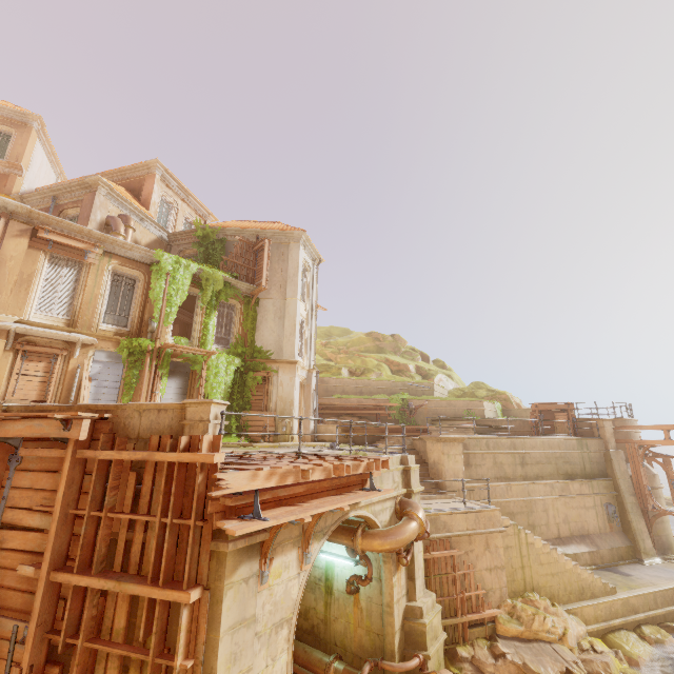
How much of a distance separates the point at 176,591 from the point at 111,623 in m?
1.53

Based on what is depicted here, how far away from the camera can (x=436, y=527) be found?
11.4 m

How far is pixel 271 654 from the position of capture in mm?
5750

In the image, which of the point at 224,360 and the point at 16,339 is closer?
the point at 16,339

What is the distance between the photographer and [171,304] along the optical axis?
55.2ft

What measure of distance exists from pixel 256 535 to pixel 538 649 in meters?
11.4

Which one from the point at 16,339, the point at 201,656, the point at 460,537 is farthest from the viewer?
the point at 16,339

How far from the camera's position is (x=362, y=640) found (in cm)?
934

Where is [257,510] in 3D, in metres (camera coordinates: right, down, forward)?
(-1.23, 2.69, 5.23)

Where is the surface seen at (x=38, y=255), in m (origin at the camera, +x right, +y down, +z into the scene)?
(-12.20, -3.34, 13.77)

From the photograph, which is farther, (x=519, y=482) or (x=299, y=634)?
(x=519, y=482)

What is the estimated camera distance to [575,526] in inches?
656

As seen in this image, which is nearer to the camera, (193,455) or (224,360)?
(193,455)

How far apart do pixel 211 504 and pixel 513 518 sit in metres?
15.7

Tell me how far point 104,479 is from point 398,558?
7650mm

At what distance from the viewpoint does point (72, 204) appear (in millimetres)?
17891

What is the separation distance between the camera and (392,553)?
9430mm

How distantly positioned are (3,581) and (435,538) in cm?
1081

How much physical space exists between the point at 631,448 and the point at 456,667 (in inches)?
624

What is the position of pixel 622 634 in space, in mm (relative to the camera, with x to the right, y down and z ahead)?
(10519, 10945, 12398)

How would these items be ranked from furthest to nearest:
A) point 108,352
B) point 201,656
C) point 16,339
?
point 108,352 → point 16,339 → point 201,656

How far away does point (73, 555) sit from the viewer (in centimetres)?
574

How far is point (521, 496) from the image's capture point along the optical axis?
16.1 meters
